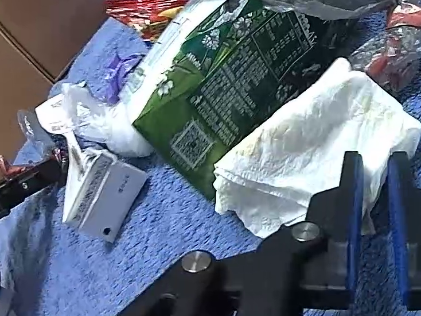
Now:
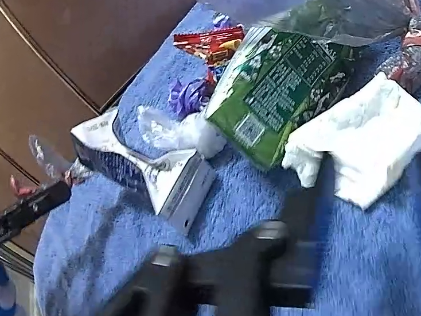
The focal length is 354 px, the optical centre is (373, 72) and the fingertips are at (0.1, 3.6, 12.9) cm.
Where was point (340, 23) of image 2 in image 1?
out of view
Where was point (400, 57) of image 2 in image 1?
[384, 40]
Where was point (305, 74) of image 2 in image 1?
[274, 63]
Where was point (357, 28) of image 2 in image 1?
out of view
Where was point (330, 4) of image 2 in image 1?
out of view
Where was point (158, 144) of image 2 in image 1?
[84, 132]
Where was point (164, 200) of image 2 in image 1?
[71, 207]
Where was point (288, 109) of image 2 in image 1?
[246, 114]
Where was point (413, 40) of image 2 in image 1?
[405, 18]
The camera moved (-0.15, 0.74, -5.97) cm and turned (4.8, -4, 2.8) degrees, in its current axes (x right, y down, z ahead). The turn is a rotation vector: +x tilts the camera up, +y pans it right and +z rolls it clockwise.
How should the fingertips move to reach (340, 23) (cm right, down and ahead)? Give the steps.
Same point in image 1: out of view, so can't triangulate
Depth ≈ 18.9 cm
Right of the camera = (x - centre x) * depth / focal length = (340 - 373) * 18.9 / 354 = -1.8 cm
Down from the camera = (y - centre y) * depth / focal length = (23 - 72) * 18.9 / 354 = -2.6 cm
Offset = (right, down, depth) - fingertips = (-1.8, -2.6, 18.9) - (0.1, 3.6, 12.9) = (-1.9, -6.2, 6.0) cm
Between the fingers? no
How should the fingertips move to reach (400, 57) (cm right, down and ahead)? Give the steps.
Same point in image 1: (384, 40)
Lens distortion: small
Without the rotation = (384, 40) rotated by (-4.8, 4, -2.8) degrees = (408, 69)
Shift in y = 69 - 57 = 12 px
Pixels from centre = 69 - 72 = -3 px
Depth = (focal length * move down - pixels from centre * move ahead) / shift = (354 * 0.74 - (-3) * (-5.97)) / 12 = (261.96 - 17.91) / 12 = 244.05 / 12 = 20.3 cm
Right of the camera = (x - centre x) * depth / focal length = (400 - 373) * 20.3 / 354 = 1.5 cm
Down from the camera = (y - centre y) * depth / focal length = (57 - 72) * 20.3 / 354 = -0.9 cm
Offset = (right, down, depth) - fingertips = (1.5, -0.9, 20.3) - (0.1, 3.6, 12.9) = (1.4, -4.5, 7.4) cm
Between the fingers? no
